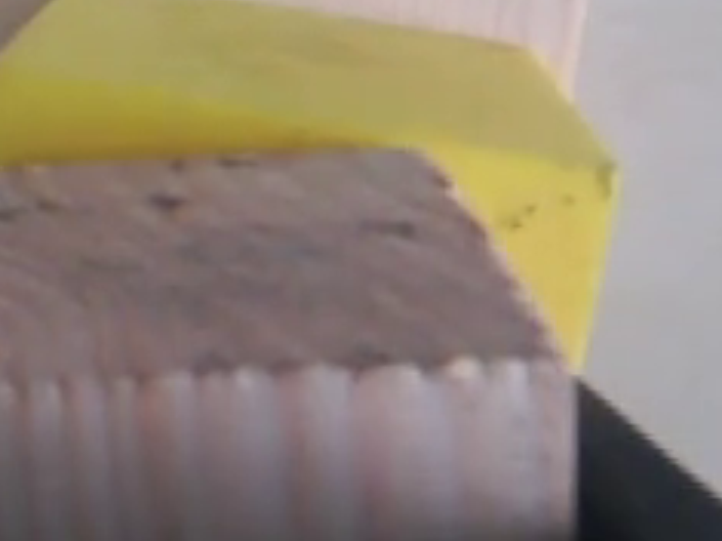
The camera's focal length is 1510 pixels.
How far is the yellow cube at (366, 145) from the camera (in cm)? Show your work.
True size: about 6.4 cm
Endpoints: (22, 28), (609, 228)
Size in the image = sqrt((609 - 22)^2 + (228 - 28)^2) = 620 px
Depth = focal length * true size / size in the image = 1510 * 6.4 / 620 = 15.6 cm
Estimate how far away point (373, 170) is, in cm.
12.7
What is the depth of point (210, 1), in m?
0.196
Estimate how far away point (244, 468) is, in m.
0.089
